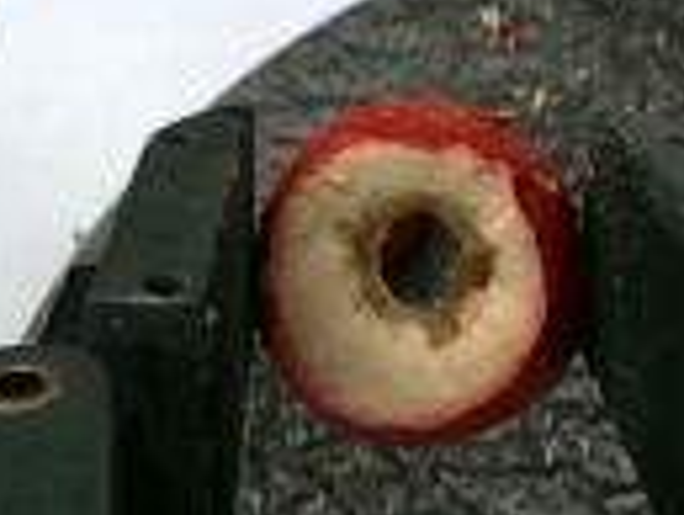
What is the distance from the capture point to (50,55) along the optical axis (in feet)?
1.364

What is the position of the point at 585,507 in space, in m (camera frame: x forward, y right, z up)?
(0.181, 0.037, -0.038)

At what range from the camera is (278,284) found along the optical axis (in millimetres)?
106

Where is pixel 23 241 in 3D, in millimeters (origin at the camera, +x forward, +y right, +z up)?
(345, -96, 5)

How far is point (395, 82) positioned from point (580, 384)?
9.3 cm

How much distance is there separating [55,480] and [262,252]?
0.148 ft

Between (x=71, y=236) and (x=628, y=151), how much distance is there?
25.5 cm

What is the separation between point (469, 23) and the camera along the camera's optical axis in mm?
255

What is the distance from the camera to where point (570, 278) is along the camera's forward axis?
104 millimetres

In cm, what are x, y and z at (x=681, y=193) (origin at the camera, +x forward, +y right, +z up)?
(8.9, 2.6, 0.5)

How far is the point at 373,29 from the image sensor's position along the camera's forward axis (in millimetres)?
270

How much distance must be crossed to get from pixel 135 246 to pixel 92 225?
0.250m

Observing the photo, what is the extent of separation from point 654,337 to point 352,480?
0.126 meters

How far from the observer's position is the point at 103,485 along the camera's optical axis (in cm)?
6.5

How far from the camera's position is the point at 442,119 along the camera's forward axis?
10.6 cm

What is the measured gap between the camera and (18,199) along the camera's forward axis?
36.4 cm

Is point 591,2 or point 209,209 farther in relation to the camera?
point 591,2

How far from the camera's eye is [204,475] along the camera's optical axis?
0.078 m
